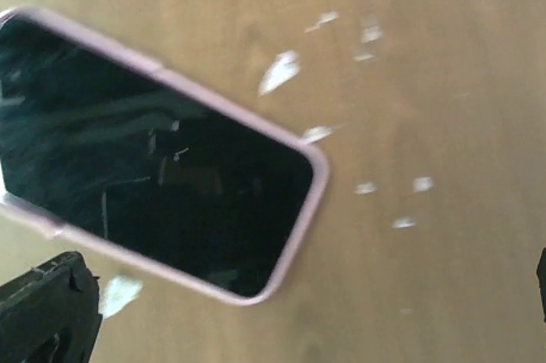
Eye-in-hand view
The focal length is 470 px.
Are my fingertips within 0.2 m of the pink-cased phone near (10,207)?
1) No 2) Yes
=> 2
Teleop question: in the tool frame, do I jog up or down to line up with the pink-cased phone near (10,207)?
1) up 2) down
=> 2
